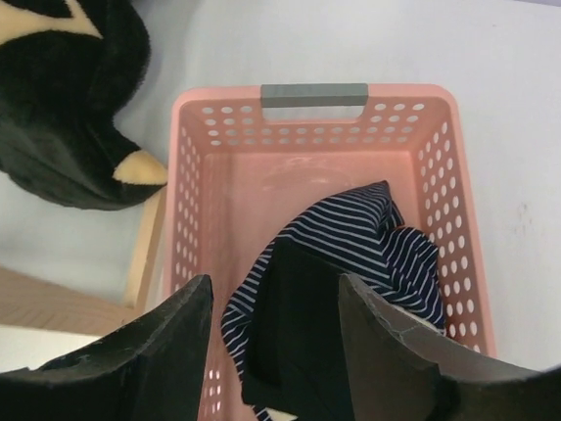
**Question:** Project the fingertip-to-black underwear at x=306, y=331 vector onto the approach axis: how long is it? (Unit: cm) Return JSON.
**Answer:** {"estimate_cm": 3.3}

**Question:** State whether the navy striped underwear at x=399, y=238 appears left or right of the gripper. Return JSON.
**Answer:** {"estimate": "right"}

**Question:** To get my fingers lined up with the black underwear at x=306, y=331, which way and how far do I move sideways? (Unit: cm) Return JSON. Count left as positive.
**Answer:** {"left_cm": -1.8}

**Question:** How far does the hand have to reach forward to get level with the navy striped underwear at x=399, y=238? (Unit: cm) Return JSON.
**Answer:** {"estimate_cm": 12.6}

